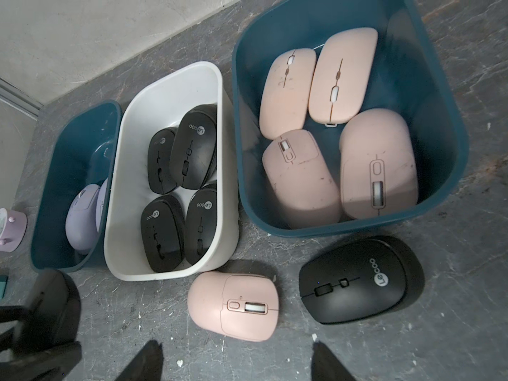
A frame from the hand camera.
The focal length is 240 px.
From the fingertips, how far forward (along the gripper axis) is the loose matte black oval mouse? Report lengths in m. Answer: ~0.090 meters
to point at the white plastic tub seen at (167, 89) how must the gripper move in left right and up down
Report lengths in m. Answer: left by 0.099 meters, up by 0.084 meters
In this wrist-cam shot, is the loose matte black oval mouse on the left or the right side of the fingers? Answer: right
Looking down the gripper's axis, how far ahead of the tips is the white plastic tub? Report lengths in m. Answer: ~0.302 meters
